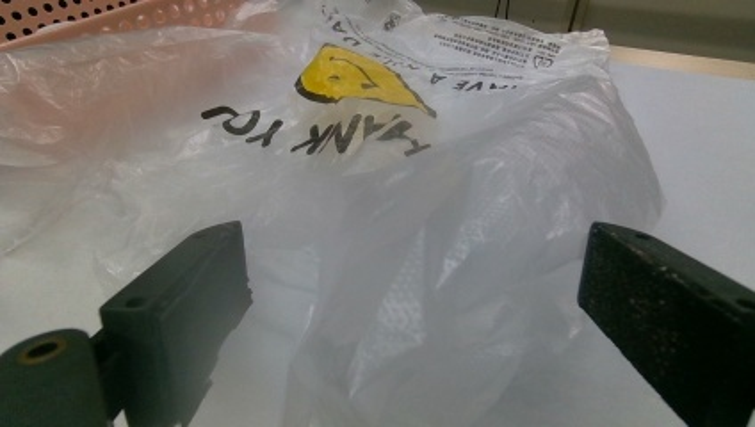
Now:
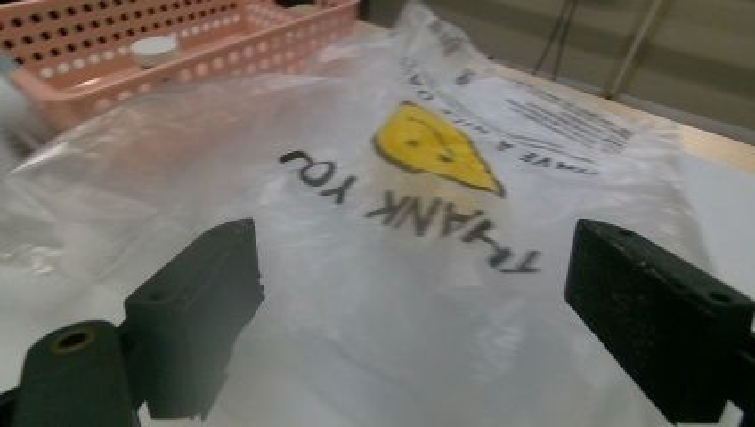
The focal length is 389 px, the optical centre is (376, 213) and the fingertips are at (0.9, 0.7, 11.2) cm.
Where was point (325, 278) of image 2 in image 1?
[250, 209]
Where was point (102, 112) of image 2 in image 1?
out of view
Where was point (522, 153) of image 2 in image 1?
[455, 83]
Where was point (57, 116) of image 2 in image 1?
out of view
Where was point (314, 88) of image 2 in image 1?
[230, 42]
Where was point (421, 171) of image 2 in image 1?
[342, 99]
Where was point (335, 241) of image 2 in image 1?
[260, 175]
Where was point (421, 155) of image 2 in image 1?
[343, 87]
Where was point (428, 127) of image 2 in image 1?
[351, 64]
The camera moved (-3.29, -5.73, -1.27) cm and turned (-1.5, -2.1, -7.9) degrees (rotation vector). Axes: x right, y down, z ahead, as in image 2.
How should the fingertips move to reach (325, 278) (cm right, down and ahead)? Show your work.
Match in image 1: (250, 209)
Lens distortion: small
Corrected for the turn = (250, 209) rotated by (1.5, 2.1, 7.9) degrees = (268, 183)
Shift in y = 183 - 278 = -95 px
Pixels from centre = 183 - 213 = -30 px
Depth = (focal length * move down - pixels from centre * move ahead) / shift = (389 * (-5.73) - (-30) * (-1.27)) / (-95) = (-2228.97 - 38.1) / (-95) = -2267.07 / (-95) = 23.9 cm
Right of the camera = (x - centre x) * depth / focal length = (325 - 376) * 23.9 / 389 = -3.1 cm
Down from the camera = (y - centre y) * depth / focal length = (278 - 213) * 23.9 / 389 = 4.0 cm
Offset = (right, down, depth) - fingertips = (-3.1, 4.0, 23.9) - (0.9, 0.7, 11.2) = (-4.0, 3.3, 12.7) cm
If I closed now, would that point be between the fingertips? no
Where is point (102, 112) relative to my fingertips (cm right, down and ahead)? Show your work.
Match in image 1: out of view, so can't triangulate
Depth ~ 25.6 cm
Right of the camera ~ -18.3 cm
Down from the camera ~ -6.7 cm
Offset = (right, down, depth) - fingertips = (-18.3, -6.7, 25.6) - (0.9, 0.7, 11.2) = (-19.2, -7.4, 14.4) cm
If I closed now, would that point be between the fingertips? no
